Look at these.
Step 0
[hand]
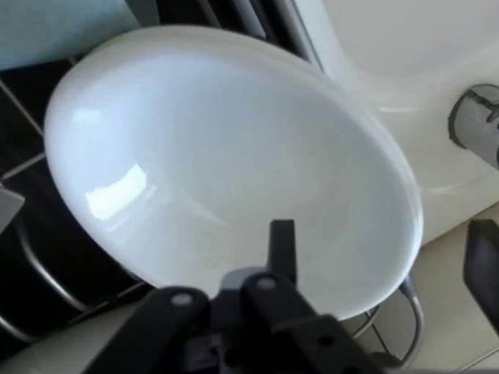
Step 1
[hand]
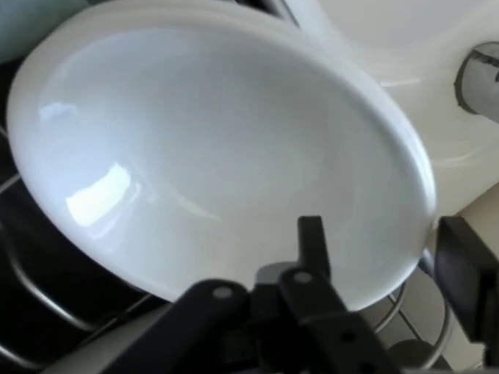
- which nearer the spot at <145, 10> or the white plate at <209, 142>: The spot at <145, 10>
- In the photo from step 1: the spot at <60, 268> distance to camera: 10.1 in
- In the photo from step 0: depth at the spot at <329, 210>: 7.4 in
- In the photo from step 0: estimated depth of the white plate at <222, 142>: 7.3 in
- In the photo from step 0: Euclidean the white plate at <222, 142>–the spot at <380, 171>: 2.2 in
